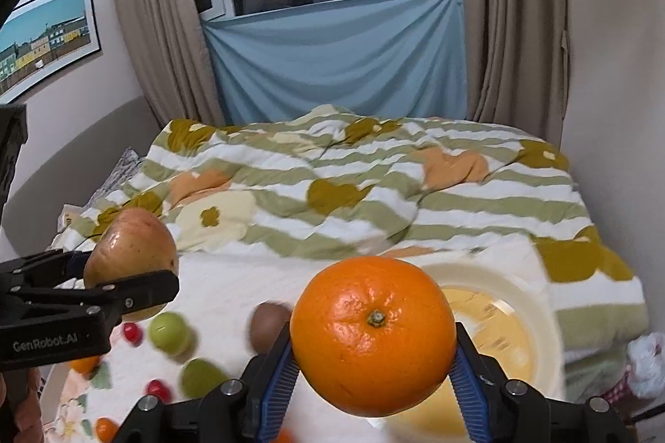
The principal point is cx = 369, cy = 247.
Question: Determine the vector, in mm, from the camera's origin to the kiwi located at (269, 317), with components along x right, y down, z forward.
Answer: [-100, 63, 278]

